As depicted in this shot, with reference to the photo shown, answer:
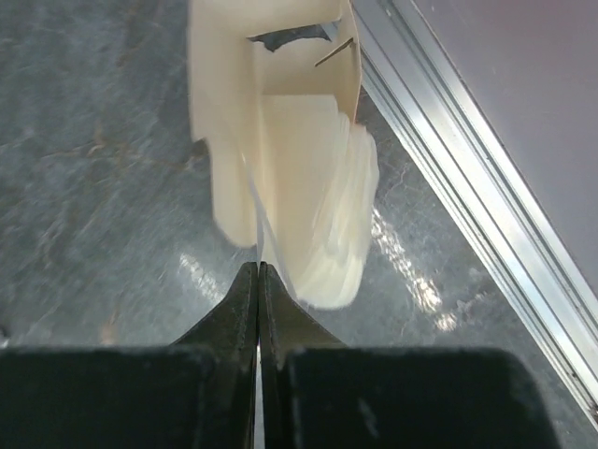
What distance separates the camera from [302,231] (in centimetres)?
18.7

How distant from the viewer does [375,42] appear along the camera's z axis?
255 millimetres

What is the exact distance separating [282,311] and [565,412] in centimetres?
32.7

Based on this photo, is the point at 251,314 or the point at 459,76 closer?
the point at 251,314

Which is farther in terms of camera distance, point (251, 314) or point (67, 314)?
point (67, 314)

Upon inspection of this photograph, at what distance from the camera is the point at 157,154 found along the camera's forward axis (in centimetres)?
27.4

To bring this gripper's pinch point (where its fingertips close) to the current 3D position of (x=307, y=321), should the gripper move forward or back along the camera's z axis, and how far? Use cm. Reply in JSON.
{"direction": "back", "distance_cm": 5.5}

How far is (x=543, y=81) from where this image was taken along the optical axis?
25.7cm

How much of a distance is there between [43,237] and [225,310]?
0.865 ft

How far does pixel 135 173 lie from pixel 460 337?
265mm

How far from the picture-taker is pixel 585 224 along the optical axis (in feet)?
0.92

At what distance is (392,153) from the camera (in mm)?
272

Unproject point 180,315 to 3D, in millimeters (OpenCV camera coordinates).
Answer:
(-92, 71, 307)

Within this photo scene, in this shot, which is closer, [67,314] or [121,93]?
[121,93]

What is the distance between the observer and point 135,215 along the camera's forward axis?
0.939 ft

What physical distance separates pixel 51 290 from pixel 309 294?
22.8cm

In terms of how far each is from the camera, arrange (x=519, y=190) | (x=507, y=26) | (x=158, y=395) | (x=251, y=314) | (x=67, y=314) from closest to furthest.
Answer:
(x=158, y=395), (x=251, y=314), (x=507, y=26), (x=519, y=190), (x=67, y=314)

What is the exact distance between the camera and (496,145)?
27.1 cm

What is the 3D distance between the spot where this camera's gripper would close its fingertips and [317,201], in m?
0.04

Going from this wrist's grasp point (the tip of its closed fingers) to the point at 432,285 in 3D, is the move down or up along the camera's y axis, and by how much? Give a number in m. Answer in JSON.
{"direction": "down", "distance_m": 0.026}

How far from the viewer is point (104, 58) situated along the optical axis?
0.26 metres

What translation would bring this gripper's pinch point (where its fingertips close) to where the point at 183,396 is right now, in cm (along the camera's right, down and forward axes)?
(0.6, -0.4, -11.7)

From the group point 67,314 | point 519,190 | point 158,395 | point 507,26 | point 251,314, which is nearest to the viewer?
point 158,395

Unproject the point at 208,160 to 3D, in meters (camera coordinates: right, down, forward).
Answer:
(-0.063, -0.044, 0.275)

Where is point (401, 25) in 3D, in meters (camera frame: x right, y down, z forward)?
(0.062, -0.122, 0.253)

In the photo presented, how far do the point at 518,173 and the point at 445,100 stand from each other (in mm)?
69

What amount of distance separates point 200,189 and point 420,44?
17.1 cm
